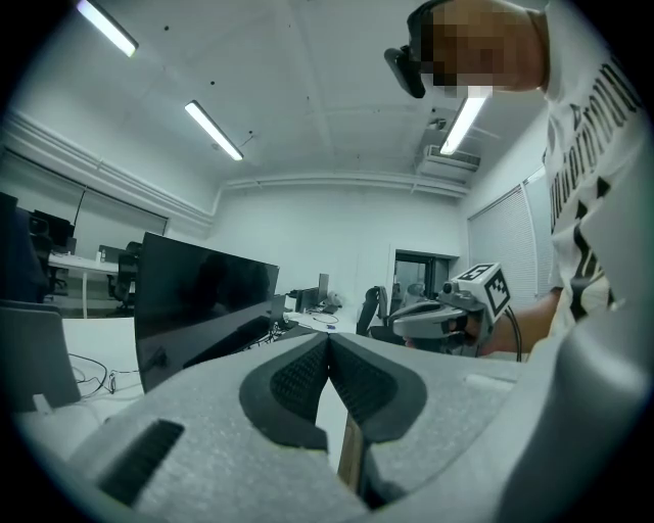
[INFO] measured depth of the point at column 332, row 183: 2.59 m
[INFO] the point at column 257, row 136 distance from viewpoint: 2.23 m
[INFO] distance camera to the point at column 373, row 333: 2.02 m
[INFO] real distance the point at column 361, row 263 to the point at column 332, row 183: 1.49 m
